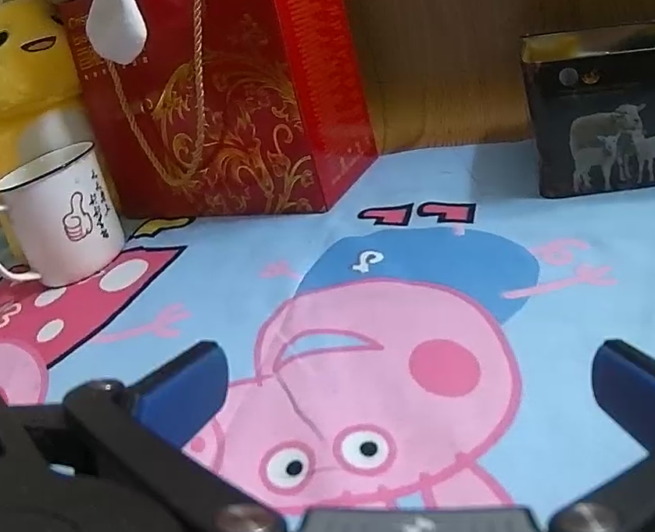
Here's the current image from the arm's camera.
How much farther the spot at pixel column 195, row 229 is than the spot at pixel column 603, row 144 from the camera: 5.3 inches.
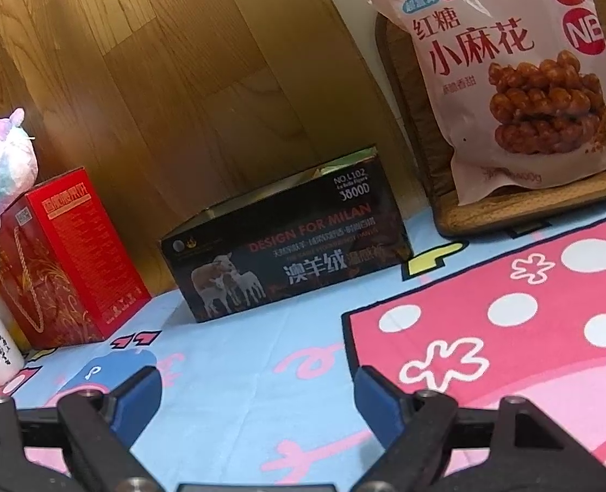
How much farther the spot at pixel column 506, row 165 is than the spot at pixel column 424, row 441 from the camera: 9.6 inches.
